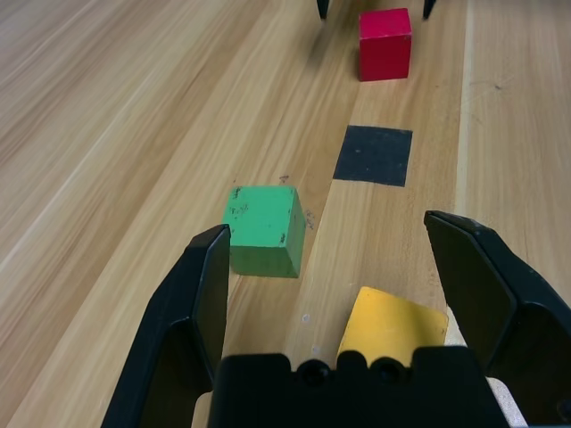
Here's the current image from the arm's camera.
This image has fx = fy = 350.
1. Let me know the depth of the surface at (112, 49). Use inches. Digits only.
16.3
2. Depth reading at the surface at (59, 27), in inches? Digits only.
18.7
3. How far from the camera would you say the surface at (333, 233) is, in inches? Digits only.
8.8
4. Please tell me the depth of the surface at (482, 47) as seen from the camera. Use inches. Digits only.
11.8
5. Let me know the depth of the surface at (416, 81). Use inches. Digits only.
11.4
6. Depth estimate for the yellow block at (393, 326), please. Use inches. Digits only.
5.8
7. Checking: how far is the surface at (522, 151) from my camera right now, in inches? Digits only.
9.2
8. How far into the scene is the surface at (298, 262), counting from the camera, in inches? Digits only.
8.3
